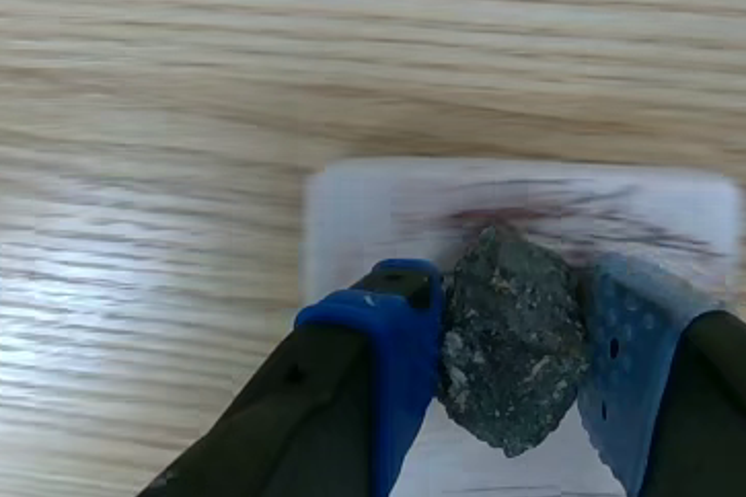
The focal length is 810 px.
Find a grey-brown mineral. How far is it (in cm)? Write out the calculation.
Pixel: (508, 321)
Edge pixels: (443, 337), (587, 345)
Apparent span = √((587 - 443)² + (345 - 337)²) = 144 px
Real span ≈ 2.3 cm
Distance = focal length × real span / apparent span = 810 × 2.3 / 144 = 12.9 cm
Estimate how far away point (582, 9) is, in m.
0.117
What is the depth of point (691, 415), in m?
0.105
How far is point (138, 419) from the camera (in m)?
0.161
